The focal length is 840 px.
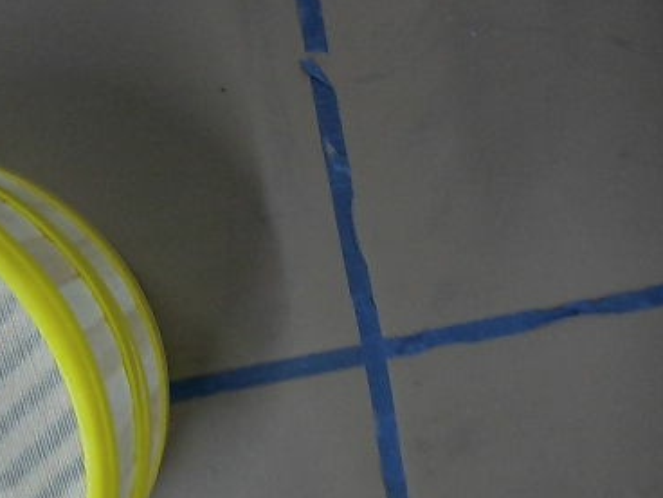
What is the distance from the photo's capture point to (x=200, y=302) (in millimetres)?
370

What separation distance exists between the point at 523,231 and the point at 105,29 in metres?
0.20

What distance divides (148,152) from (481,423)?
19.3 centimetres

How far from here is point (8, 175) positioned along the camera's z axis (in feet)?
1.13

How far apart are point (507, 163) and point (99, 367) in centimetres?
20.2

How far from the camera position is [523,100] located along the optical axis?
1.221ft

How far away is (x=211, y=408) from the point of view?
375mm

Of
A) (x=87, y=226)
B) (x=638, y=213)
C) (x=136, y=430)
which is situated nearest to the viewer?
(x=136, y=430)

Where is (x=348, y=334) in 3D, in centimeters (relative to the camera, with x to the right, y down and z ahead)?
(0.8, 3.9, 37.6)

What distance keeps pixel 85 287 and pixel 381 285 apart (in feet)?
0.46

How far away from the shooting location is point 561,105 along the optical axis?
0.37 metres

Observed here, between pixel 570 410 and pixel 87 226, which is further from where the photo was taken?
pixel 570 410

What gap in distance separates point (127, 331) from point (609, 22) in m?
0.24

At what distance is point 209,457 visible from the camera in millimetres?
377

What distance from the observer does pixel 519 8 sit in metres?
0.37

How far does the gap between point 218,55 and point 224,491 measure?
195mm

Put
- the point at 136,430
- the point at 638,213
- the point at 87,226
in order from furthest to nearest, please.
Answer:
the point at 638,213 > the point at 87,226 > the point at 136,430

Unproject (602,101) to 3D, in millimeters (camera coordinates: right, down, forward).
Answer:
(118, -64, 374)

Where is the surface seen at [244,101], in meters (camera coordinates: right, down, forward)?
(-0.038, -0.063, 0.364)

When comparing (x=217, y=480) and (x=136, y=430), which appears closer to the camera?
(x=136, y=430)

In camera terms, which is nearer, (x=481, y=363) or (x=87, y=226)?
(x=87, y=226)

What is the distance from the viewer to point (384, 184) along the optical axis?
0.37 m

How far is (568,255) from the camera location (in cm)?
38.0
